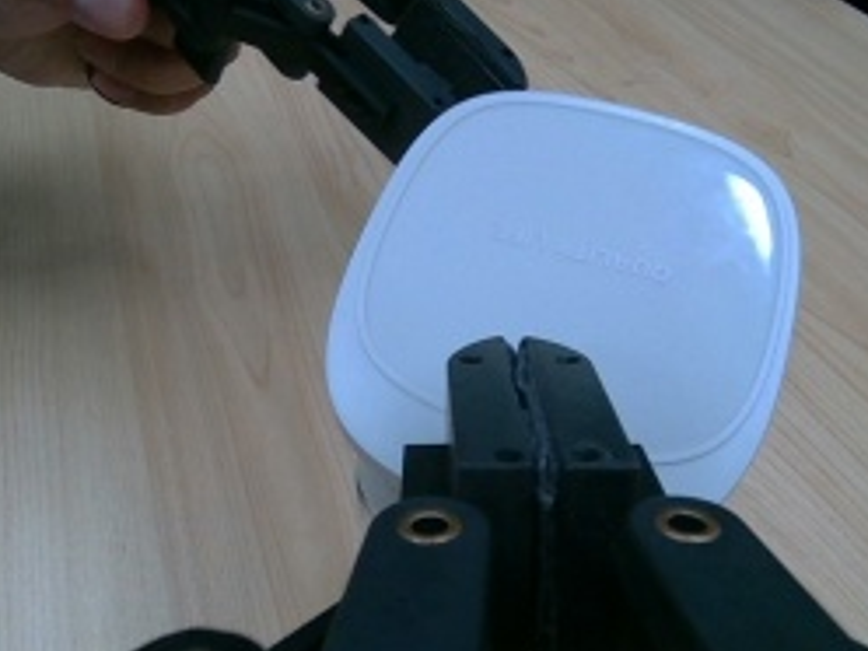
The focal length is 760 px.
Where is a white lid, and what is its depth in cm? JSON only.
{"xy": [582, 225], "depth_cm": 13.6}
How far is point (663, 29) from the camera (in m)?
0.488
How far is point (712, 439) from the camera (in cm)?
11.2
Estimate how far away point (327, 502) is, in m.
0.236
